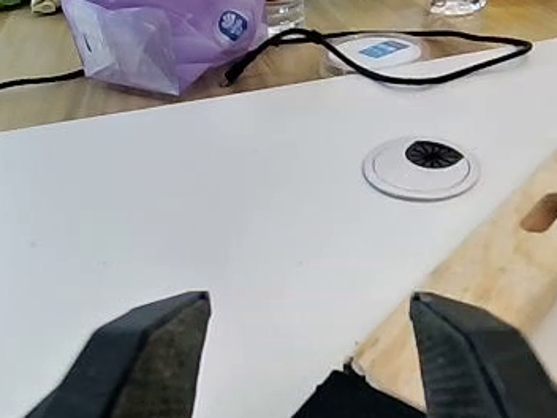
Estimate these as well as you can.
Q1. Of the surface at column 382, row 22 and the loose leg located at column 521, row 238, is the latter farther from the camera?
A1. No.

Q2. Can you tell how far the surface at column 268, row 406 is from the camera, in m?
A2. 0.154 m.

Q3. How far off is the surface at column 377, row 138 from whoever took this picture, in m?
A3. 0.281 m.

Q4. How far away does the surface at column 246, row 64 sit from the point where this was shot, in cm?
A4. 40.0 cm.

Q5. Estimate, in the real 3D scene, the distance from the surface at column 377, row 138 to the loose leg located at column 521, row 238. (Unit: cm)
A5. 12.2 cm.

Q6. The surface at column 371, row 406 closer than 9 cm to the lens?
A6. No.

